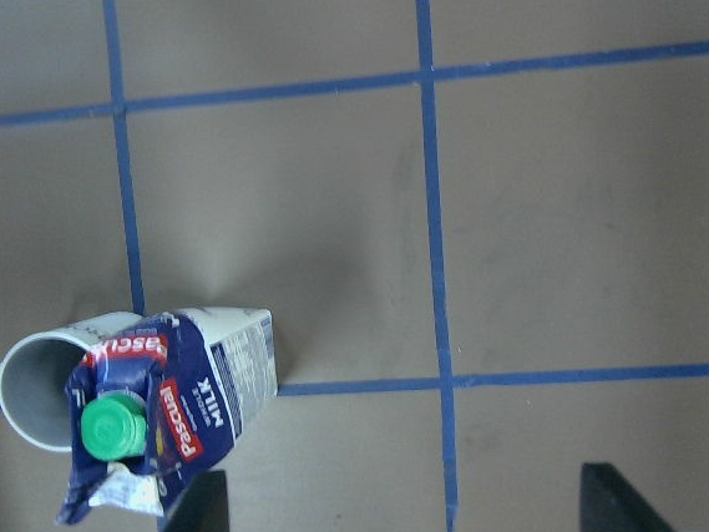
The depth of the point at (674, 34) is 41.8cm.
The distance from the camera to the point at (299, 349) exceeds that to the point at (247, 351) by 6.2cm.
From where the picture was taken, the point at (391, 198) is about 45.0cm away.
